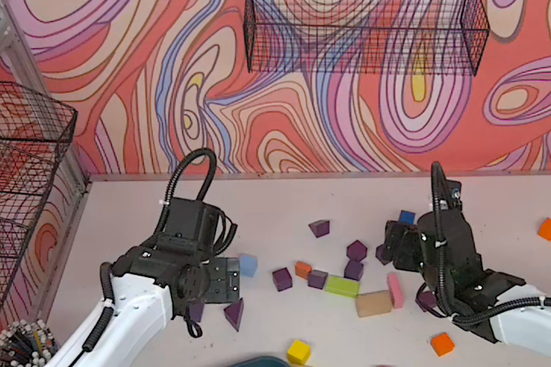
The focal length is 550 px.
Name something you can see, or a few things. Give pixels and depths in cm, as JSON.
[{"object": "lime green long brick", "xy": [349, 288], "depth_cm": 104.0}, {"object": "natural wood block", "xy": [370, 304], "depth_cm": 101.7}]
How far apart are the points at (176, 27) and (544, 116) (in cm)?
74.9
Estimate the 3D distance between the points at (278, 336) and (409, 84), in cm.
55.2
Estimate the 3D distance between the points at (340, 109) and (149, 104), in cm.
38.9
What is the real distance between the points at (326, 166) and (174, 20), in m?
0.444
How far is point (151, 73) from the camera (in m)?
1.064
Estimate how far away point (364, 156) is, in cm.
123.6
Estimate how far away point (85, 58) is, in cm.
103.9
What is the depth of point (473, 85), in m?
1.103
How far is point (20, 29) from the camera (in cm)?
98.1
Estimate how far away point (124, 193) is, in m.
1.248
